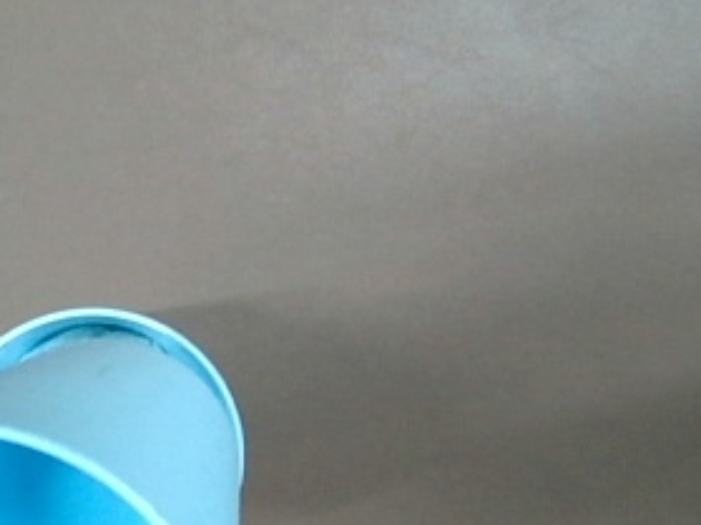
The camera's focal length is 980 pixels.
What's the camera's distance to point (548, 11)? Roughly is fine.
35 centimeters
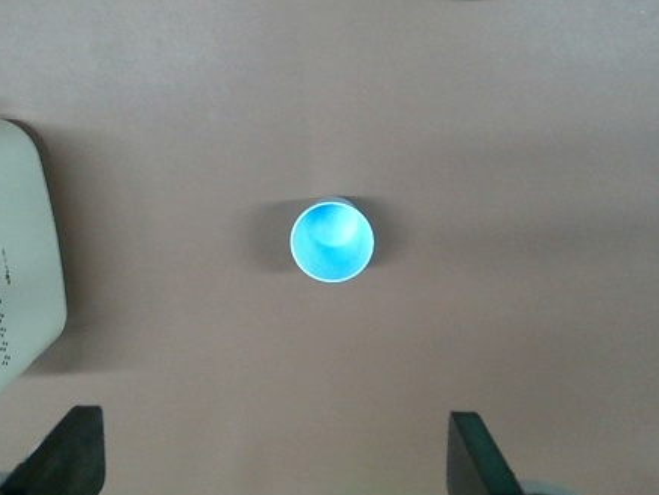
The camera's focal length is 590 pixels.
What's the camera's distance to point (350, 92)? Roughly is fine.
59 centimeters
